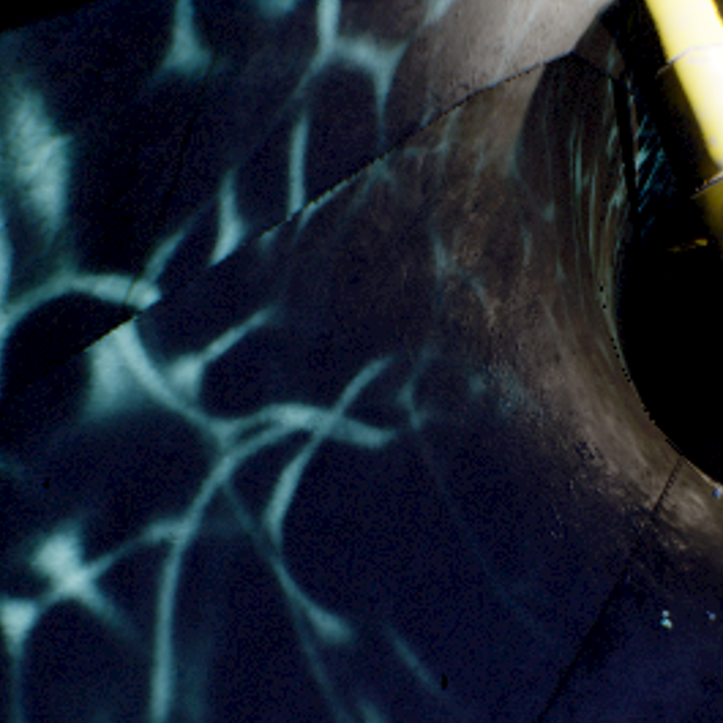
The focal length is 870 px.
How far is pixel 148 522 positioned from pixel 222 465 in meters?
0.31

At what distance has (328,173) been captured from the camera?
283 centimetres

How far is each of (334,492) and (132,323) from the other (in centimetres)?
109

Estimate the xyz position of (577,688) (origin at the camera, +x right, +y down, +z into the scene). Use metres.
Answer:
(0.94, 1.43, 3.58)

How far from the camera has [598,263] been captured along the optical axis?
6.51 metres

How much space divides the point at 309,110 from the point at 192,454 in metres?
1.09

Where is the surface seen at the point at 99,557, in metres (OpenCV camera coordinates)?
(-0.71, 0.57, 2.64)

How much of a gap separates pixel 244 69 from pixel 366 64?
553 mm

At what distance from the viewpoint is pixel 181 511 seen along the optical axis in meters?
2.85

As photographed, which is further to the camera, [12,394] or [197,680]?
[197,680]

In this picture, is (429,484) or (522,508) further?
(522,508)

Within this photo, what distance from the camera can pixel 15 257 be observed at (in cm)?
196

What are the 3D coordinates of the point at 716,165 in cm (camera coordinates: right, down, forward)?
(145, -80, 342)

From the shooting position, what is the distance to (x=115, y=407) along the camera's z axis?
2607 millimetres

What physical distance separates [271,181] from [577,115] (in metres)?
2.92

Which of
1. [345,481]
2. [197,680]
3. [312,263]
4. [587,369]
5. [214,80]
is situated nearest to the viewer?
[214,80]

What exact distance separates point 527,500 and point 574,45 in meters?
2.12

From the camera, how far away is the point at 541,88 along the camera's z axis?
4.26 m

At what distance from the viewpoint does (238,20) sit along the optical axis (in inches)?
83.3

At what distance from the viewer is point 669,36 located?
3618 millimetres

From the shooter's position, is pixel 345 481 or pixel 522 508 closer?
pixel 345 481

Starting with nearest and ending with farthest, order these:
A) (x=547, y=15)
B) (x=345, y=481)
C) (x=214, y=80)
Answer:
(x=214, y=80) → (x=345, y=481) → (x=547, y=15)

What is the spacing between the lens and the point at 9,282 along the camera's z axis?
6.52 ft
